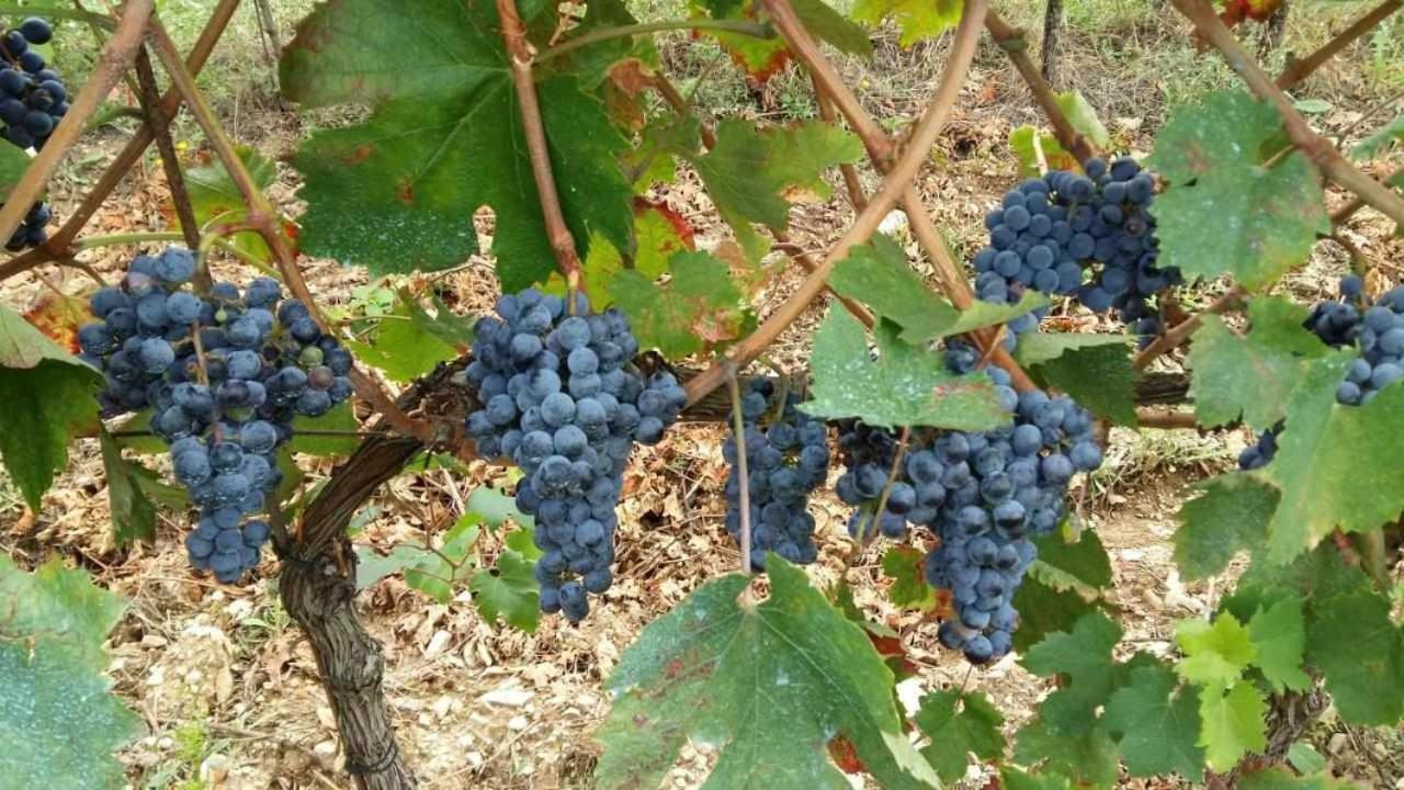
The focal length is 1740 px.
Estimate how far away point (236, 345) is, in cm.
92.1
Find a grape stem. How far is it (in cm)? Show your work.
Pixel: (271, 226)
Opposite edges: (154, 20), (419, 438)
Apparent size = sqrt((419 - 154)^2 + (438 - 20)^2) = 495 px
Real size: about 27.6 cm
Depth = focal length * real size / apparent size = 1740 * 27.6 / 495 = 97.0 cm
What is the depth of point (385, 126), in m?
1.043
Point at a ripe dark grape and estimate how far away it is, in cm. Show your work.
Pixel: (208, 391)
Opposite edges: (160, 254), (256, 563)
Apparent size = sqrt((256 - 160)^2 + (563 - 254)^2) = 324 px
Real size: about 17.3 cm
Depth = focal length * real size / apparent size = 1740 * 17.3 / 324 = 92.9 cm
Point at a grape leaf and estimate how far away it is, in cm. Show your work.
Pixel: (913, 295)
Opposite edges: (834, 268), (1044, 304)
Apparent size = sqrt((1044 - 834)^2 + (304 - 268)^2) = 213 px
Real size: about 11.2 cm
Depth = focal length * real size / apparent size = 1740 * 11.2 / 213 = 91.5 cm
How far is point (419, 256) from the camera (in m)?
1.067
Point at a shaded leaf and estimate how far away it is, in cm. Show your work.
Pixel: (893, 381)
Opposite edges: (812, 358), (1008, 418)
Apparent size = sqrt((1008 - 812)^2 + (418 - 358)^2) = 205 px
Real size: about 10.4 cm
Depth = focal length * real size / apparent size = 1740 * 10.4 / 205 = 88.3 cm
